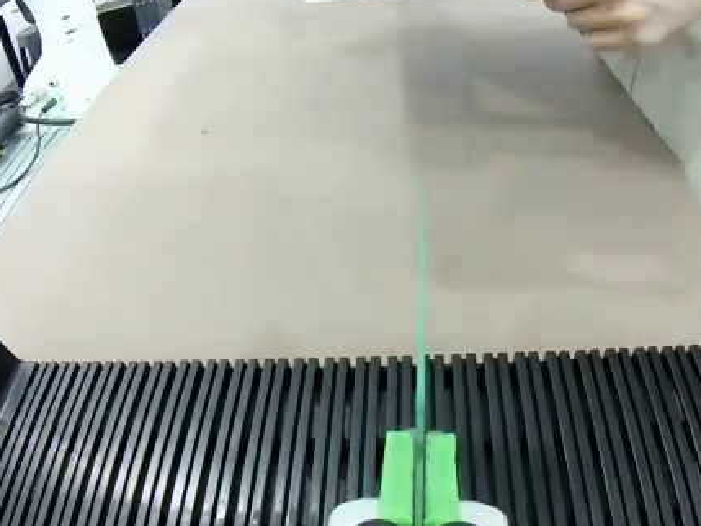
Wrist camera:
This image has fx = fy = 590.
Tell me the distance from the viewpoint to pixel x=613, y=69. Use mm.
548
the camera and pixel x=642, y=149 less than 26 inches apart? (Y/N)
Y
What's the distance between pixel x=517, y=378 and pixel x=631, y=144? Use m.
0.281
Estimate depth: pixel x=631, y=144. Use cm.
44.5
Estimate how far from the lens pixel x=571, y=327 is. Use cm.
31.1
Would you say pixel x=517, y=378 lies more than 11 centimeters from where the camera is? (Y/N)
Y
